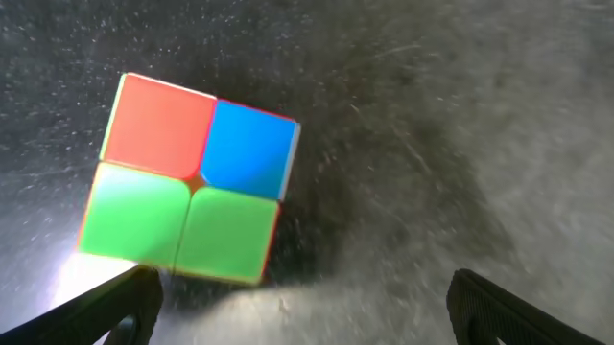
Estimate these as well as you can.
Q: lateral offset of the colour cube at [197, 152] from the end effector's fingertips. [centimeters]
left 3.4

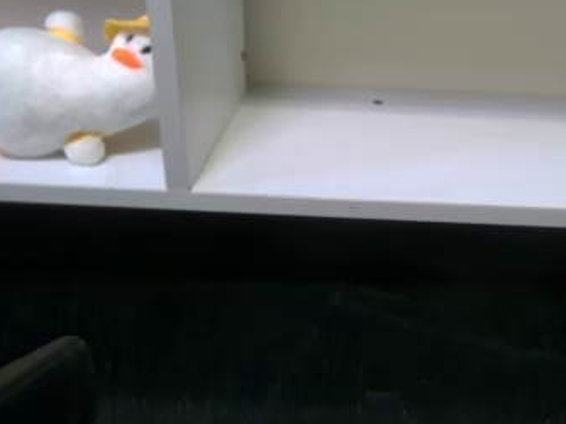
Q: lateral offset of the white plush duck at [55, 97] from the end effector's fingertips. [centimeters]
left 17.0

